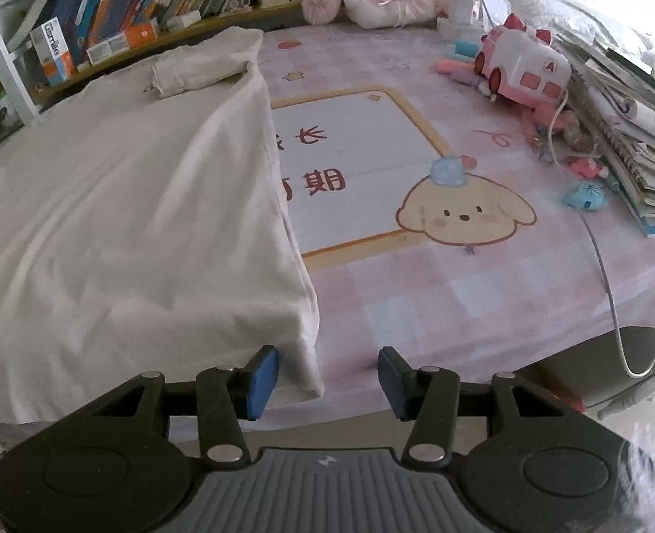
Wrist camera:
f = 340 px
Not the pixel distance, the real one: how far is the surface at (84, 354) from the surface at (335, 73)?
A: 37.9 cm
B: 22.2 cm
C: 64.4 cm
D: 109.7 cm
A: 37.9 cm

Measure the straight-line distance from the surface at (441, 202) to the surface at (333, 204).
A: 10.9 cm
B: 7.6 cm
B: 7.6 cm

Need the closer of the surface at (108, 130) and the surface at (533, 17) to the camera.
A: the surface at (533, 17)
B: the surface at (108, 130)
B: the surface at (108, 130)

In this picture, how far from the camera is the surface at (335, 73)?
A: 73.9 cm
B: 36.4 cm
B: 36.4 cm

